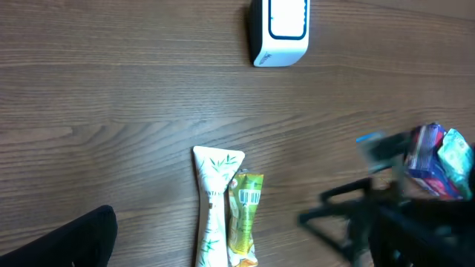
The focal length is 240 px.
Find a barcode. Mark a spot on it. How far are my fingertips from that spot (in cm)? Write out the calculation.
Where the fingertips would meet: at (236, 219), depth ≈ 9.5 cm
Barcode: at (249, 196), depth ≈ 33.1 cm
Forward = object depth - fingertip depth = 33.1 - 9.5 = 23.6 cm
Right of the fingertips ≈ 1.5 cm
Down from the fingertips ≈ 5.1 cm
Straight-line distance = sqrt(forward^2 + right^2 + down^2) = sqrt(23.6^2 + 1.5^2 + 5.1^2) = 24.2 cm
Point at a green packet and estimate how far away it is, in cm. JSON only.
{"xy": [246, 182], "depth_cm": 33.5}
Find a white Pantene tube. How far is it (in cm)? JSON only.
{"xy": [218, 162], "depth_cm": 35.5}
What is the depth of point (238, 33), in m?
0.430
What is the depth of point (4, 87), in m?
0.301
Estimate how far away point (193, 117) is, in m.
0.383
